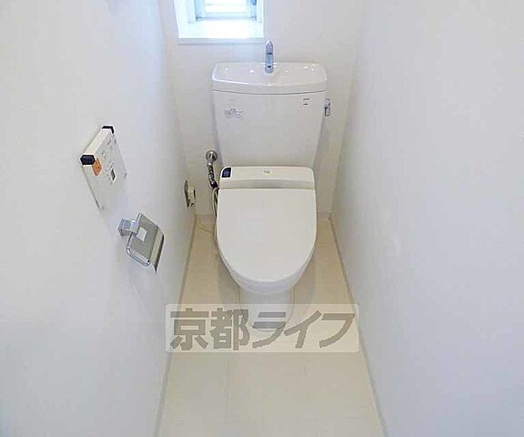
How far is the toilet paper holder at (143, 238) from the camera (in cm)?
87.7
